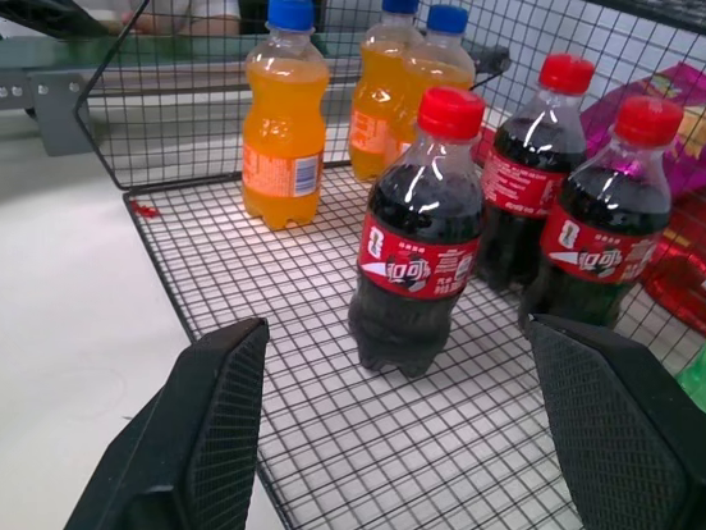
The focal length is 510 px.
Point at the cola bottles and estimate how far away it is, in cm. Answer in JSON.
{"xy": [422, 231], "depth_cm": 24.5}
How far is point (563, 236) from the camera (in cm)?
28.9
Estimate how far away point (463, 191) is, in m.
0.244
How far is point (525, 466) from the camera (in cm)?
26.7
